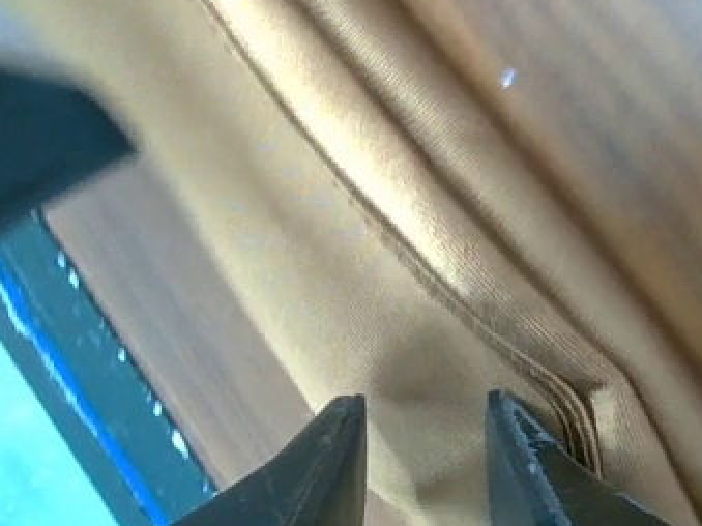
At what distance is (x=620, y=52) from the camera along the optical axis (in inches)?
4.27

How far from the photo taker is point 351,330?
0.546ft

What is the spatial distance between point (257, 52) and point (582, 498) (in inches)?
3.84

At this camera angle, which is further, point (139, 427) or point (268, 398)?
point (139, 427)

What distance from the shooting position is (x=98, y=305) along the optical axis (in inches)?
11.44

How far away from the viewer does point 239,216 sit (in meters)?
0.180

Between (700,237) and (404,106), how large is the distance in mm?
52

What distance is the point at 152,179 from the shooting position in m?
0.222

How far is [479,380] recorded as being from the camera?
145 mm

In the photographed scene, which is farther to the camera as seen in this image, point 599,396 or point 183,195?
point 183,195

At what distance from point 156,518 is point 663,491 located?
0.848 feet

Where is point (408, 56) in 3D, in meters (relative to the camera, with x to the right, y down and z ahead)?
(0.010, -0.033, 0.133)

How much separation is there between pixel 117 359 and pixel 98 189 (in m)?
0.072

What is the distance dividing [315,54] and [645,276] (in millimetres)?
66

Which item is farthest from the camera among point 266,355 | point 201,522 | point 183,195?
point 266,355

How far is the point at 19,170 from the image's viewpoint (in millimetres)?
165

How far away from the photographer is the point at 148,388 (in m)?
0.289

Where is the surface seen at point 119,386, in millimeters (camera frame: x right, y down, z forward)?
(-84, 45, 305)

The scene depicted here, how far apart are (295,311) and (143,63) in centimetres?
6.1

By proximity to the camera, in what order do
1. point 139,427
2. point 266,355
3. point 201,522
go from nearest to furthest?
1. point 201,522
2. point 266,355
3. point 139,427

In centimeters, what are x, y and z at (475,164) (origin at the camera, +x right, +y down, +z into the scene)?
(2.0, -1.6, 13.0)

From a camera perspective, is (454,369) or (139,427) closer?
(454,369)

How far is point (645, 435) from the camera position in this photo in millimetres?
123
